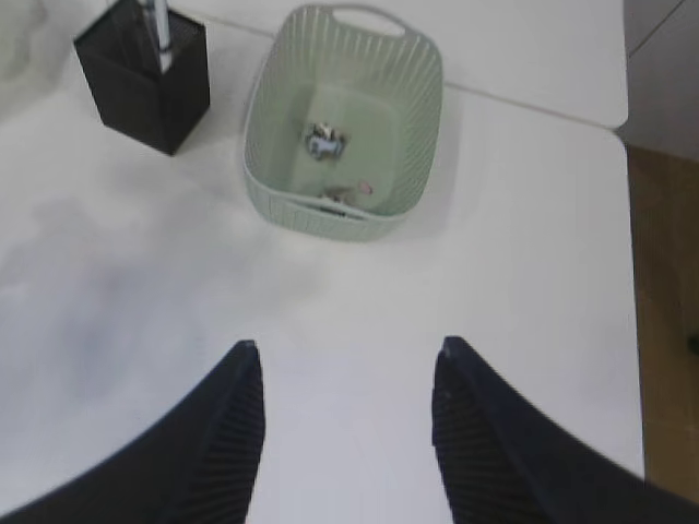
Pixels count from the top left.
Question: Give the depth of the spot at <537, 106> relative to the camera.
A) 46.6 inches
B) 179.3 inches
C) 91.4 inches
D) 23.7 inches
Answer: D

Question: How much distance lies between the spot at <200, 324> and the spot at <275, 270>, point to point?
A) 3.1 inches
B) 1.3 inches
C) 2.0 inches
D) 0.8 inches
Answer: A

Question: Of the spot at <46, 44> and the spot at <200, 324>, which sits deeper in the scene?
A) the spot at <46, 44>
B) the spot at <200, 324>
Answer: A

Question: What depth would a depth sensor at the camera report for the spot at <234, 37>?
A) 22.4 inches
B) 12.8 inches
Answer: A

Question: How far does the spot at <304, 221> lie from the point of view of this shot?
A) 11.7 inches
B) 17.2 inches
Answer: B

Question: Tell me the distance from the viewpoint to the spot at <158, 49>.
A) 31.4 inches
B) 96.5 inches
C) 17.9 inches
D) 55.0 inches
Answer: C

